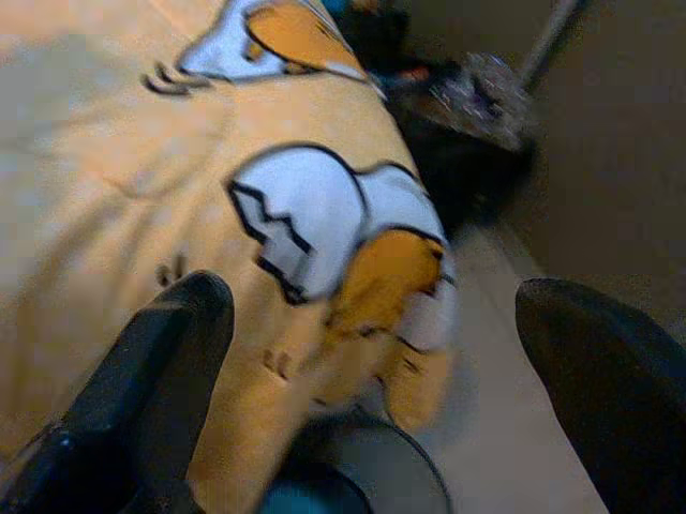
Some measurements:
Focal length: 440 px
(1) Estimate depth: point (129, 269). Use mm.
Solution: The depth is 252 millimetres.
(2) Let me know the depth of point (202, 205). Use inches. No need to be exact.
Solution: That's 11 inches.
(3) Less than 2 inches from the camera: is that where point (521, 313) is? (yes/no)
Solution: no
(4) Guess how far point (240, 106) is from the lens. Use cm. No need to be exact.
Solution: 30 centimetres, roughly.
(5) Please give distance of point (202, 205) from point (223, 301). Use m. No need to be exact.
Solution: Somewhere around 0.18 metres.
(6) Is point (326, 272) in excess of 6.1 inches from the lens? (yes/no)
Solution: yes
